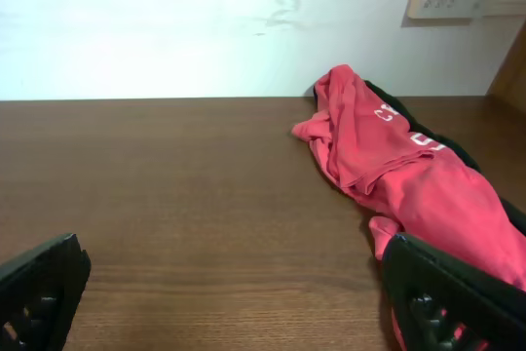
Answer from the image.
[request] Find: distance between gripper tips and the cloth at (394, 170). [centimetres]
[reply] 30.5 centimetres
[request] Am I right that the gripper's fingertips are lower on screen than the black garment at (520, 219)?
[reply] yes
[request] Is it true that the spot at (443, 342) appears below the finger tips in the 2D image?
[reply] yes
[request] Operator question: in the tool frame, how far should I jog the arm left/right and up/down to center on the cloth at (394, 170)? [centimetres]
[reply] 17.4 centimetres to the right, 6.6 centimetres down
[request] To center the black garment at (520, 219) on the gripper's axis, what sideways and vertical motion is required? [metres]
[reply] 0.278 metres to the right, 0.095 metres down
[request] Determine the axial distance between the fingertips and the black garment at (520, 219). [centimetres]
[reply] 18.9 centimetres
